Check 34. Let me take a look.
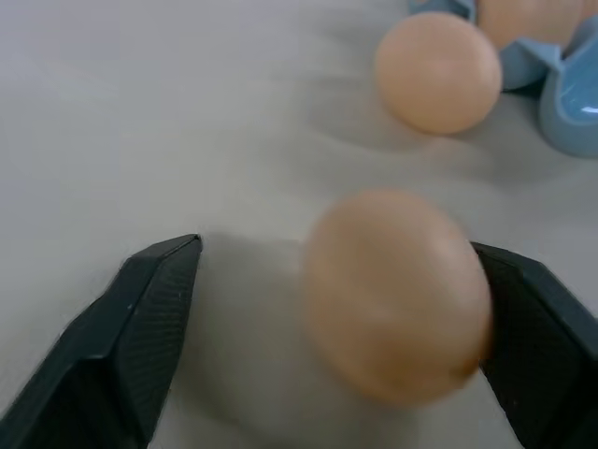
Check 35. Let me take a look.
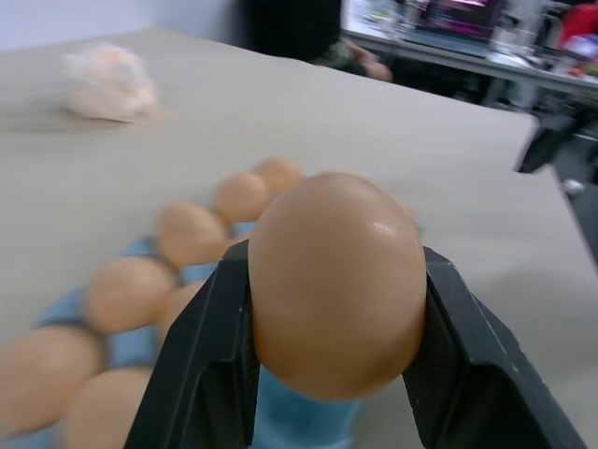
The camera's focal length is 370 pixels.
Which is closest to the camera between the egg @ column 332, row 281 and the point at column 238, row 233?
the egg @ column 332, row 281
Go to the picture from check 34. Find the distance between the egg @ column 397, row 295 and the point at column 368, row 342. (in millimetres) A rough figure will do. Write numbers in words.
ten millimetres
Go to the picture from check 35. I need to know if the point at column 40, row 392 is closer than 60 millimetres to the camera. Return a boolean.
false
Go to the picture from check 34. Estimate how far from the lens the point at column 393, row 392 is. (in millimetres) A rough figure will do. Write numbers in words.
seventy millimetres
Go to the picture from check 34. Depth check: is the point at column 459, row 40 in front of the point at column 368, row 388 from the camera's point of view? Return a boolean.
false
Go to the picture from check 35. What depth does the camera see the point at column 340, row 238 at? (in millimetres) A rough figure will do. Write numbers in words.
sixty-eight millimetres
